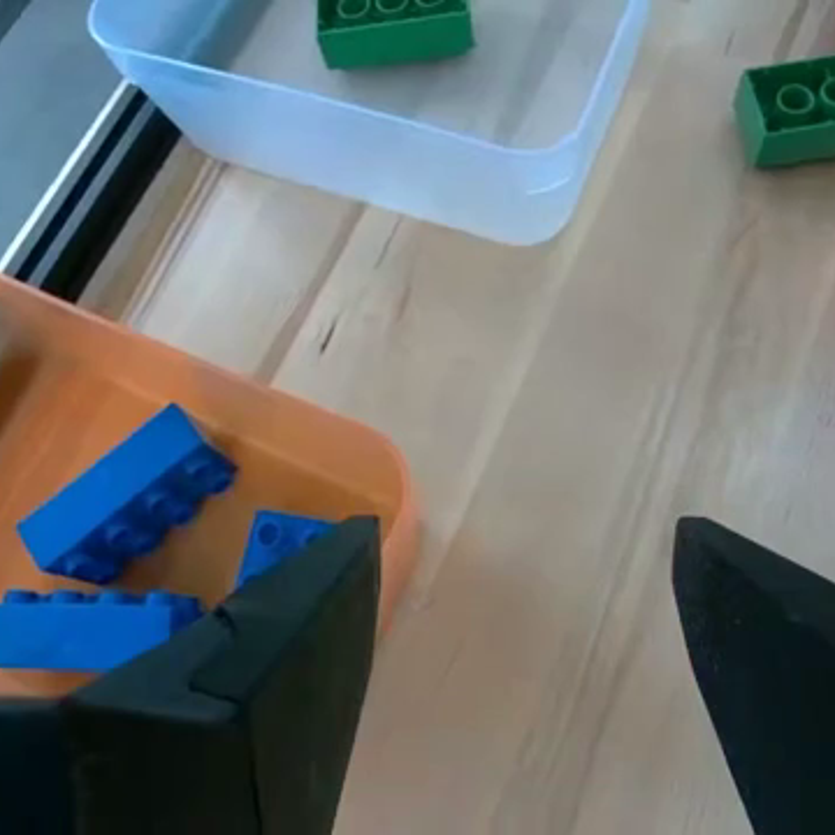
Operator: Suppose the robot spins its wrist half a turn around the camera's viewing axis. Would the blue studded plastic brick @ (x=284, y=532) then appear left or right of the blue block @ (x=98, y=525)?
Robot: left
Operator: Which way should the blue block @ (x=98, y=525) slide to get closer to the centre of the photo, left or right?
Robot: right
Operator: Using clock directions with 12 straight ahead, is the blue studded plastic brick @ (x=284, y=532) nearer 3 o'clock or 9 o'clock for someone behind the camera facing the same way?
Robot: 9 o'clock
